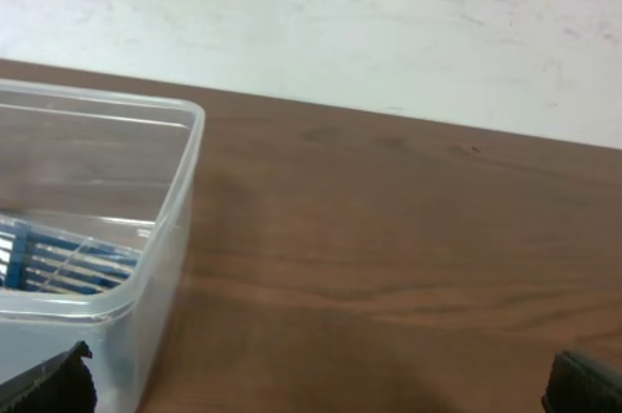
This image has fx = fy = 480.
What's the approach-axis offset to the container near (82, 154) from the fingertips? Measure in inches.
9.4 in in the pointing direction.
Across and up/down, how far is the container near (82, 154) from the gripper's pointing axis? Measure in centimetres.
The gripper should go 16.0 cm to the left and 2.4 cm down.
